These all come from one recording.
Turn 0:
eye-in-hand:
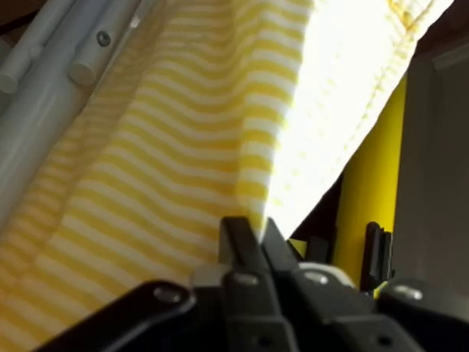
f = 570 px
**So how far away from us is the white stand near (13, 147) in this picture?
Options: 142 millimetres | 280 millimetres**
280 millimetres

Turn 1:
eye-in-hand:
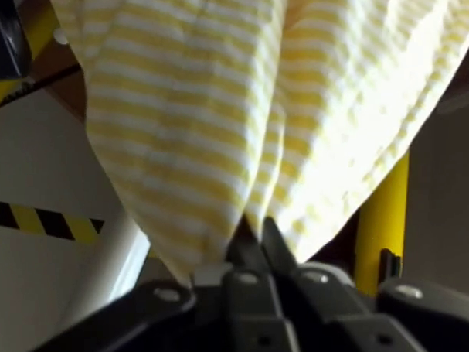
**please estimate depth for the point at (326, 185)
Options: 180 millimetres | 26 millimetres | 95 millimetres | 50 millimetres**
180 millimetres

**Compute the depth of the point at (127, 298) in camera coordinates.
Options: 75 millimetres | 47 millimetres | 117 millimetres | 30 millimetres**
117 millimetres

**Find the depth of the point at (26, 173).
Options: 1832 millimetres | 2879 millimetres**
1832 millimetres

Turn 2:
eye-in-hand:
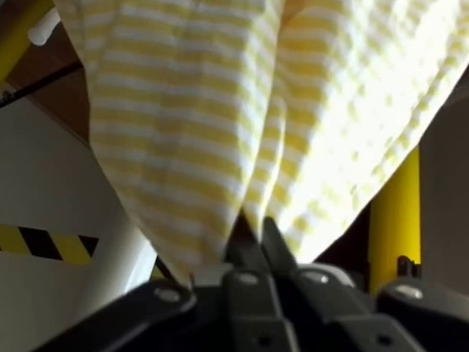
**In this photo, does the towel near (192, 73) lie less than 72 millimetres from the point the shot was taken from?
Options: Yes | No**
No

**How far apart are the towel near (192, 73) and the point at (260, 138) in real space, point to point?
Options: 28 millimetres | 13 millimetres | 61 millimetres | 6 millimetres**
28 millimetres

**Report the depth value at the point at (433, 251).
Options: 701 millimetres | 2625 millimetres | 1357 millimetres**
1357 millimetres

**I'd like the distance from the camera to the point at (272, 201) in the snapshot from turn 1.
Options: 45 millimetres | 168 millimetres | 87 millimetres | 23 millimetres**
168 millimetres

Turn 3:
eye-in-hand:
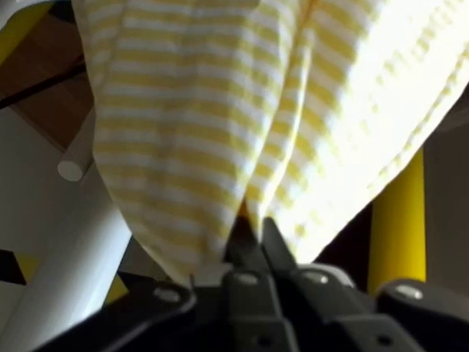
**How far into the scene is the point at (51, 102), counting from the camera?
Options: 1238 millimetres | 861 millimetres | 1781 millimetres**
1781 millimetres

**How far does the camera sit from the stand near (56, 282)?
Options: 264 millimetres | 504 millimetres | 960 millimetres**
264 millimetres

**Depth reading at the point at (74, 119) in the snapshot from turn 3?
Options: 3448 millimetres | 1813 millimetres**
1813 millimetres

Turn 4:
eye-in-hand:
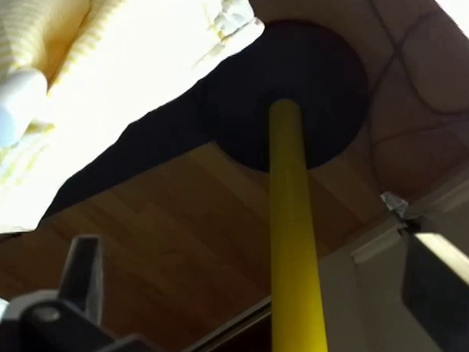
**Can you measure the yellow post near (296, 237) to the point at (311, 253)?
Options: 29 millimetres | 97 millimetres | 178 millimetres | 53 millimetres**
29 millimetres

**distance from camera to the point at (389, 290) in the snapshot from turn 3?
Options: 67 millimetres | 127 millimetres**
127 millimetres

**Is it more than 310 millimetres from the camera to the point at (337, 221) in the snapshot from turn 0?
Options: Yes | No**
Yes

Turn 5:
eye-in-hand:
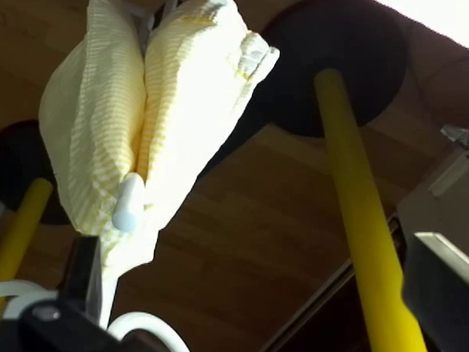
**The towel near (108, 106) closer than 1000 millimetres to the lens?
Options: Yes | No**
Yes

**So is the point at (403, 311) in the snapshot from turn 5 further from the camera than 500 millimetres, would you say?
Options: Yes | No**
Yes

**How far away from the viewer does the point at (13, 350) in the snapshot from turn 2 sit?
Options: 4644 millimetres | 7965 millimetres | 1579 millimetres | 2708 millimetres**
1579 millimetres

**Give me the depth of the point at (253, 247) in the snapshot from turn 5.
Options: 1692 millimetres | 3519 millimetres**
1692 millimetres

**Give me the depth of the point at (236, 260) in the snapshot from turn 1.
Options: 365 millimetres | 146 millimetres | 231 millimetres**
146 millimetres

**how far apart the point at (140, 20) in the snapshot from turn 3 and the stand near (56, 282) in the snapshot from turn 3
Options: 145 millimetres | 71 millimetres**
145 millimetres

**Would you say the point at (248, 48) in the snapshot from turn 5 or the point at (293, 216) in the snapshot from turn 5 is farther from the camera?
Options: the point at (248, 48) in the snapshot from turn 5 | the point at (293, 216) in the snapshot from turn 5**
the point at (293, 216) in the snapshot from turn 5

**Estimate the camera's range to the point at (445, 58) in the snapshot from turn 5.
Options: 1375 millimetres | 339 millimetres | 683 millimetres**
1375 millimetres

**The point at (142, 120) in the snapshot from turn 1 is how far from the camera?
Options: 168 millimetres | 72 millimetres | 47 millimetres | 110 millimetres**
168 millimetres

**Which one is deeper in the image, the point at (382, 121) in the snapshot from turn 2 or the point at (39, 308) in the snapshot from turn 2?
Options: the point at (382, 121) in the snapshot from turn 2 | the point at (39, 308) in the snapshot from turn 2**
the point at (39, 308) in the snapshot from turn 2

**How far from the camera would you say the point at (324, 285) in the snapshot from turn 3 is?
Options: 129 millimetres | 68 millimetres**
129 millimetres

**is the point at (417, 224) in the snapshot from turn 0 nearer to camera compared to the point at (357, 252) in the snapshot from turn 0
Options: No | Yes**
No

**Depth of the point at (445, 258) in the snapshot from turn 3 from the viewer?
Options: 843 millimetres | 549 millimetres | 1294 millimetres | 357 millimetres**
1294 millimetres

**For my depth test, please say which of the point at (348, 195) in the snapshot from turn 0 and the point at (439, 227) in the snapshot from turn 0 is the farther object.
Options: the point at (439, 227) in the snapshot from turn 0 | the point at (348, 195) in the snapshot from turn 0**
the point at (439, 227) in the snapshot from turn 0

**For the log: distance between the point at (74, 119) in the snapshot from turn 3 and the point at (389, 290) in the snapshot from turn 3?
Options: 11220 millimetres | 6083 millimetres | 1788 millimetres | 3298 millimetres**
1788 millimetres

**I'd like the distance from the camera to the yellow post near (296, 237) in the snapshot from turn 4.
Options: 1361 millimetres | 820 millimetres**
820 millimetres

